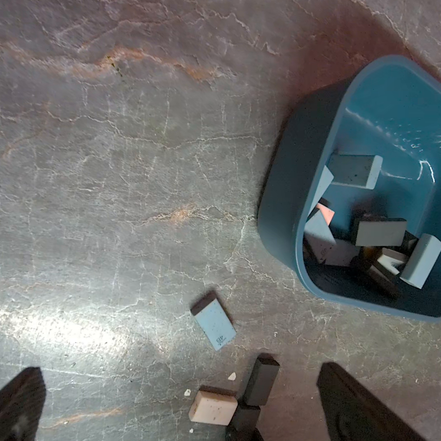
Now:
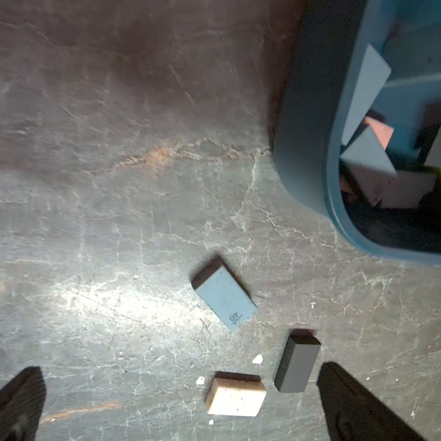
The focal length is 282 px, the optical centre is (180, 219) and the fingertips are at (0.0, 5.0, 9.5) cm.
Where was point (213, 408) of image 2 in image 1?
[196, 416]
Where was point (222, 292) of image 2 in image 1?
[213, 319]
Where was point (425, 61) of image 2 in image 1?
[353, 175]
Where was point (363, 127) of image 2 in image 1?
[316, 210]
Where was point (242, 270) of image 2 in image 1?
[228, 303]
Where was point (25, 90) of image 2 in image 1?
[97, 162]
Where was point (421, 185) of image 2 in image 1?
[351, 251]
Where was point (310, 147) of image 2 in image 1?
[286, 218]
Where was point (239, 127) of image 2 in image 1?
[235, 200]
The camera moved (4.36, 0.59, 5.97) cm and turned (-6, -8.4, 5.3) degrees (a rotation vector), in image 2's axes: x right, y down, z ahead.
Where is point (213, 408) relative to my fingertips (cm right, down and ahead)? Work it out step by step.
In image 1: (196, 416)
Lens distortion: small
Without the rotation = (196, 416) rotated by (6, 8.4, -5.3) degrees = (252, 375)
Shift in x = 252 − 213 = 39 px
Pixels from centre = 252 − 180 = 72 px
Depth = (focal length × move right − pixels from centre × move ahead) ÷ shift = (282 × 4.36 − 72 × 5.97) ÷ 39 = (1229.52 − 429.84) ÷ 39 = 799.68 ÷ 39 = 20.5 cm
Right of the camera ≈ 2.4 cm
Down from the camera ≈ 12.9 cm
From the fingertips = (right, down, depth) − fingertips = (2.4, 12.9, 20.5) − (0.0, 5.0, 9.5) = (2.4, 7.9, 11.0) cm
Would the fingertips close on that exact spot? no
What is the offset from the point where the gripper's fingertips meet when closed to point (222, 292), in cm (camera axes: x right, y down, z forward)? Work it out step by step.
In image 1: (213, 319)
Lens distortion: small
Without the rotation = (213, 319) rotated by (6, 8.4, -5.3) degrees = (262, 284)
Shift in x = 262 − 222 = 40 px
Pixels from centre = 262 − 180 = 82 px
Depth = (focal length × move right − pixels from centre × move ahead) ÷ shift = (282 × 4.36 − 82 × 5.97) ÷ 40 = (1229.52 − 489.54) ÷ 40 = 739.98 ÷ 40 = 18.5 cm
Right of the camera ≈ 2.8 cm
Down from the camera ≈ 4.5 cm
From the fingertips = (right, down, depth) − fingertips = (2.8, 4.5, 18.5) − (0.0, 5.0, 9.5) = (2.8, -0.5, 9.0) cm
Would the fingertips close on that exact spot? no
